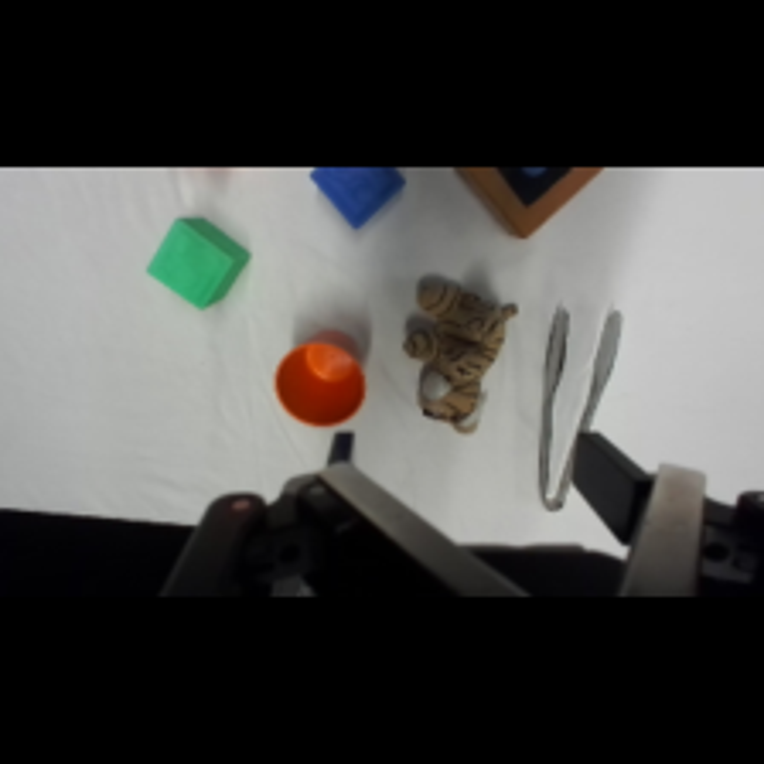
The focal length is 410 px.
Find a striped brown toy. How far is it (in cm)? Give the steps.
Pixel: (458, 346)
Endpoints: (426, 412), (469, 290)
Apparent size = √((469 − 426)² + (412 − 290)²) = 129 px
Actual size ≈ 13.0 cm
Distance = focal length × actual size ÷ apparent size = 410 × 13.0 ÷ 129 = 41.3 cm
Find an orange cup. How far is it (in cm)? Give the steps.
Pixel: (318, 383)
Endpoints: (274, 383), (363, 383)
Apparent size = 363 − 274 = 89 px
Actual size ≈ 8.9 cm
Distance = focal length × actual size ÷ apparent size = 410 × 8.9 ÷ 89 = 41.0 cm
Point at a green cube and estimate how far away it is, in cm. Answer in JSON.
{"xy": [199, 260], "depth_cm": 35.9}
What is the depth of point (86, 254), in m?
0.406
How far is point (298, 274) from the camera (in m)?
0.411
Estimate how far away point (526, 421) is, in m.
0.465
